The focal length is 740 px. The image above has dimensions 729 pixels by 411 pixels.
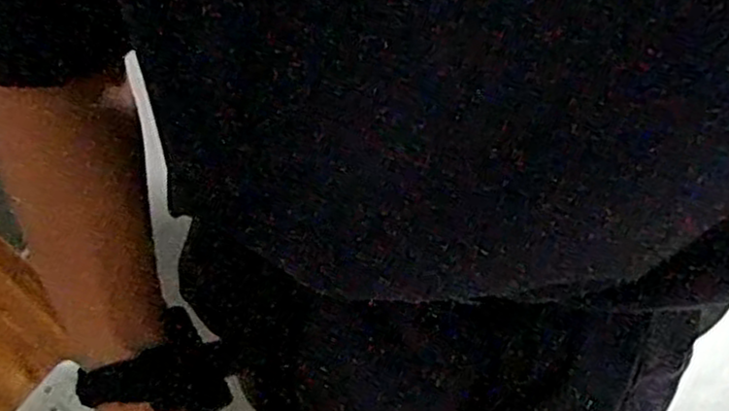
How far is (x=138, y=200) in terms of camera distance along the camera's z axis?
414 millimetres

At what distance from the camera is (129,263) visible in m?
0.414

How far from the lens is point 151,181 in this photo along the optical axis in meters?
0.418

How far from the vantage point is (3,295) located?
680mm

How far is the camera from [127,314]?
417 mm

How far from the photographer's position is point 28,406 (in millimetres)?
584

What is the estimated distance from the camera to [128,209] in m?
0.410
